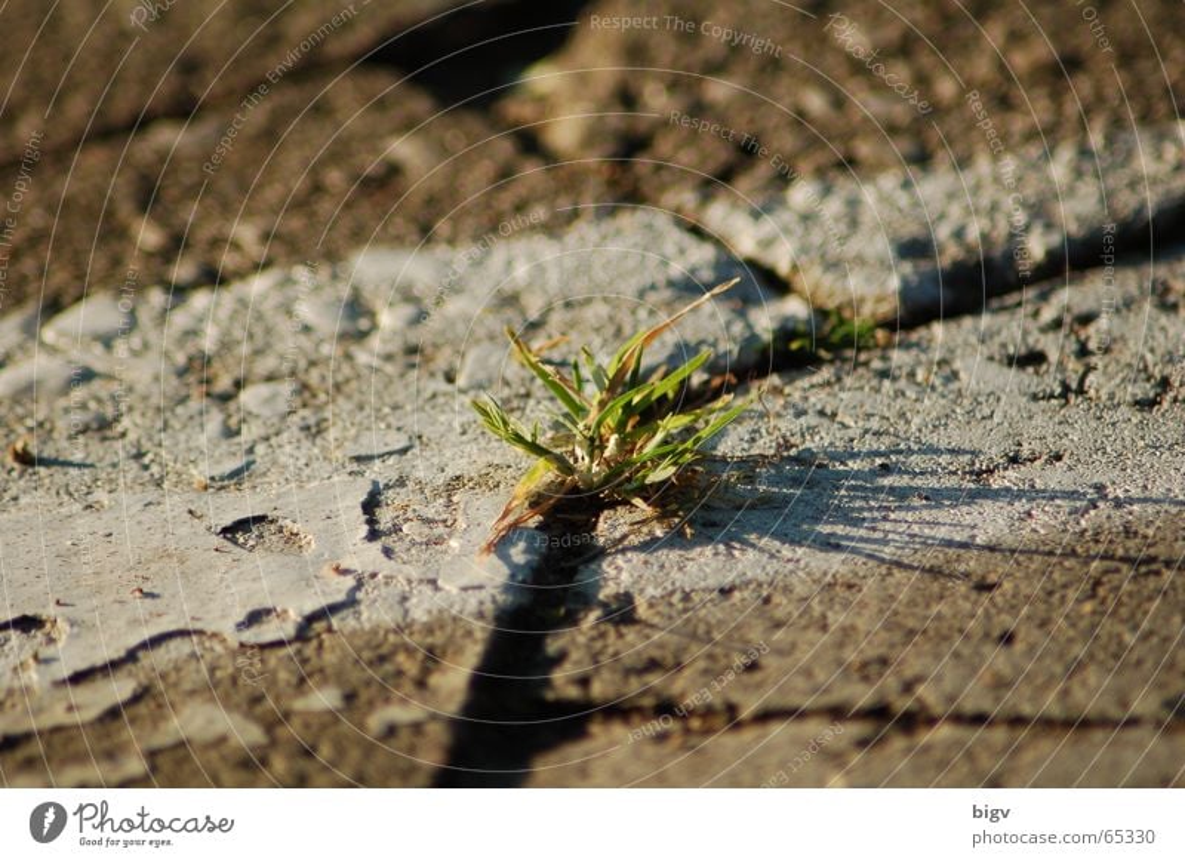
Query: Is the green grass blade at pixel x=550, y=378 more remote from the camera than point x=960, y=268?
Result: no
Query: From the camera, how far is point x=1002, y=177?
Result: Approximately 505 millimeters.
Query: Which object lies further away from the lens, point x=129, y=692 or point x=993, y=393?
Result: Probably point x=993, y=393.
Query: Depth to the small green sprout at pixel x=606, y=427, please.
Result: 385 millimeters or so.
Query: how far is the small green sprout at pixel x=606, y=427 from the green grass blade at pixel x=550, y=378 in real life
Result: Roughly 16 millimeters in a straight line.
